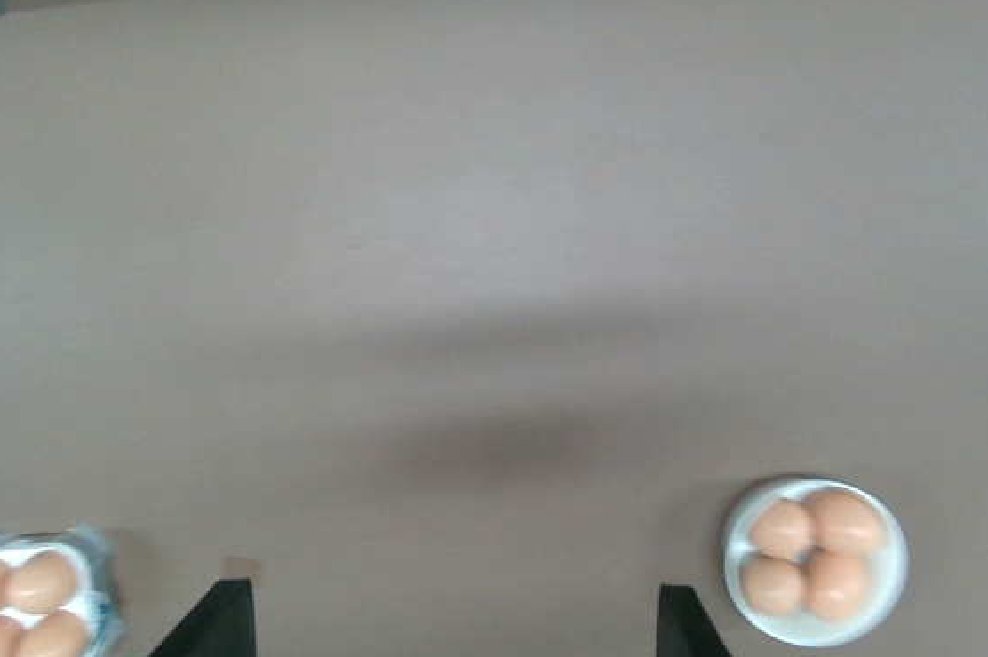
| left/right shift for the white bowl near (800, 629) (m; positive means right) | +0.22 |
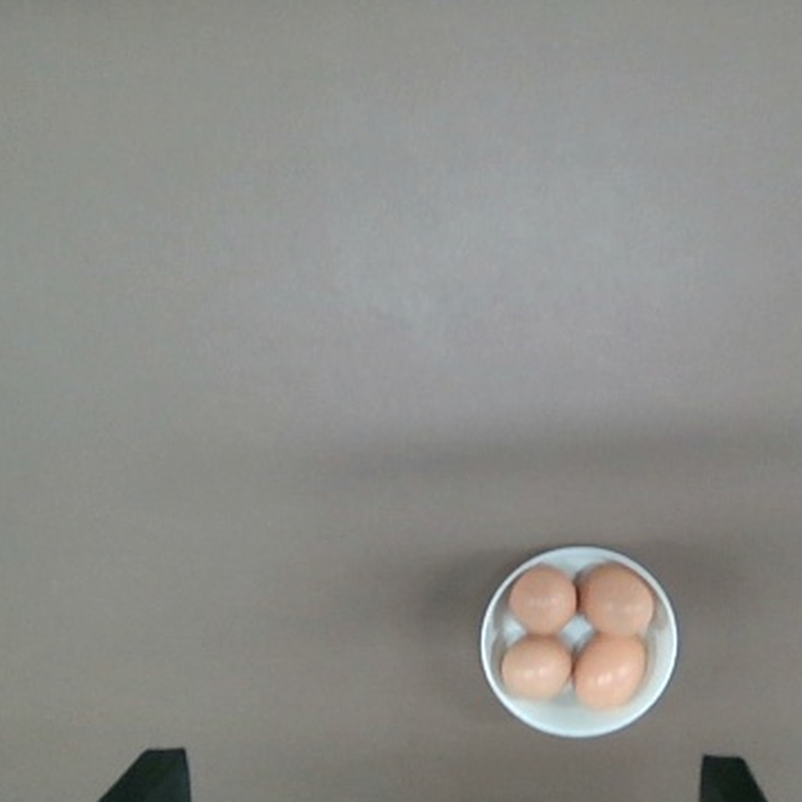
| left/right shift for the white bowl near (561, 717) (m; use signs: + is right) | +0.05 |
